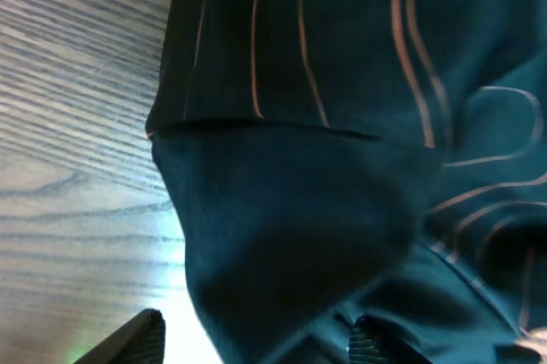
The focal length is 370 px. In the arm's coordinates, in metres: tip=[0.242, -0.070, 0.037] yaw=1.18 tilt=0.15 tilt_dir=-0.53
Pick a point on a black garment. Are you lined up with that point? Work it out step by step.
Black garment: pixel (442, 226)
Where the gripper would land: (260, 215)
Gap right in the image: about 0.067 m
Gap up in the image: about -0.003 m
Image right, in the arm's axes = (cos(yaw), sin(yaw)) = (cos(1.18), sin(1.18)) = (0.381, 0.925)
Image up, in the arm's axes = (-sin(yaw), cos(yaw)) = (-0.925, 0.381)
Move = gap right * image right + gap up * image up = 0.067 * (0.381, 0.925) + (-0.003) * (-0.925, 0.381) = (0.028, 0.061) m
New position = tip + move = (0.242, -0.070) + (0.028, 0.061) = (0.270, -0.009) m
Distance to move = sqrt(0.028^2 + 0.061^2) = 0.067 m
Lined up (within 0.02 m)? 0.067 >= 0.02, so no
